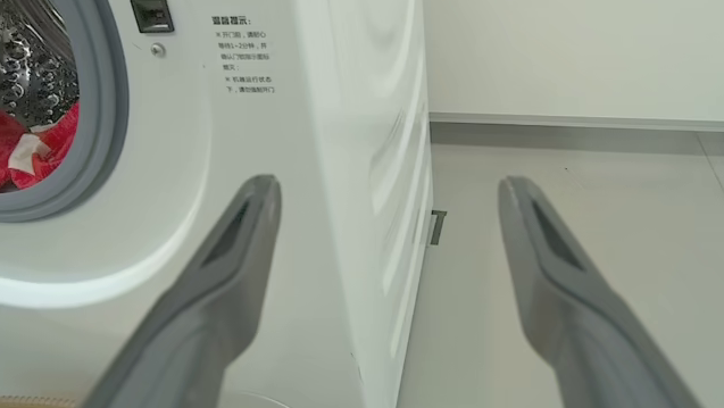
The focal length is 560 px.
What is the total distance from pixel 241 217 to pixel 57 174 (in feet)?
1.25

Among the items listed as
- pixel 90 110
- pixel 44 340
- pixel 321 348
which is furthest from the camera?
pixel 44 340

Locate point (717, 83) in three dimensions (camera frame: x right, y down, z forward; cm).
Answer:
(57.0, -19.6, 89.0)

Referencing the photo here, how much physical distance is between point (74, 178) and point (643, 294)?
0.69 metres

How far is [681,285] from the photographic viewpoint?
0.76 metres

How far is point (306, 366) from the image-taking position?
18.45 inches

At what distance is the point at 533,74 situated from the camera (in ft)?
3.08

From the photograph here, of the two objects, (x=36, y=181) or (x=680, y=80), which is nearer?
(x=36, y=181)

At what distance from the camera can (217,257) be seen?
3.59 inches

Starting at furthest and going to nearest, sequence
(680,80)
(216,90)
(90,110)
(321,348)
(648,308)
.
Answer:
1. (680,80)
2. (648,308)
3. (321,348)
4. (90,110)
5. (216,90)

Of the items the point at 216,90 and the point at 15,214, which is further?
the point at 15,214

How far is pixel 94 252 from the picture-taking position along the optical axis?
0.46 meters

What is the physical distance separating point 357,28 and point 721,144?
2.950ft

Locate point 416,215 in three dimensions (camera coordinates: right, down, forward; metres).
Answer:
(0.066, 0.012, 0.742)

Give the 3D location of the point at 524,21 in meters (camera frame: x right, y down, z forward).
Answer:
(0.256, -0.299, 0.892)

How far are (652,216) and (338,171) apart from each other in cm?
68.7

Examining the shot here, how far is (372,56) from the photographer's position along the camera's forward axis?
0.45 metres

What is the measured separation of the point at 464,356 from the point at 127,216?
44.4cm

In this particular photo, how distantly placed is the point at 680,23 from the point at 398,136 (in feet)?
1.88

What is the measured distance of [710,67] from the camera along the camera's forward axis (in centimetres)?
87.7

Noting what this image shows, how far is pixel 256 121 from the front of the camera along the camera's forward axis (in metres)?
0.33

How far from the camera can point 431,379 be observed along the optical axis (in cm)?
67.8

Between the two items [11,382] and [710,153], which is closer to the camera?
[11,382]
